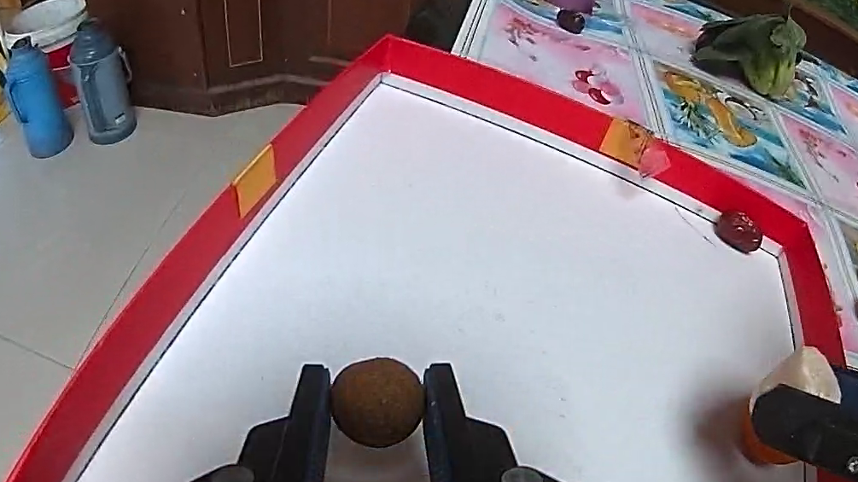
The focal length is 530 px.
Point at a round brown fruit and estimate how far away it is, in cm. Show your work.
Pixel: (376, 400)
Edges: (377, 357), (377, 448)
Span in the image = 448 − 357 = 91 px
Actual span ≈ 2.0 cm
Distance from the camera = focal length × actual span ÷ span in the image = 530 × 2.0 ÷ 91 = 11.6 cm
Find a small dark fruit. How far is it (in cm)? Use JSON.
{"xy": [572, 19], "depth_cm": 39.0}
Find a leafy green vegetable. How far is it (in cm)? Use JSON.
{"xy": [759, 51], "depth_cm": 35.2}
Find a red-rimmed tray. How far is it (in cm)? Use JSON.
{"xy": [174, 275], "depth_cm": 15.1}
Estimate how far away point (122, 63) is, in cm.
130.5
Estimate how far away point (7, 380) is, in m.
0.882
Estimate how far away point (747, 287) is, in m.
0.211
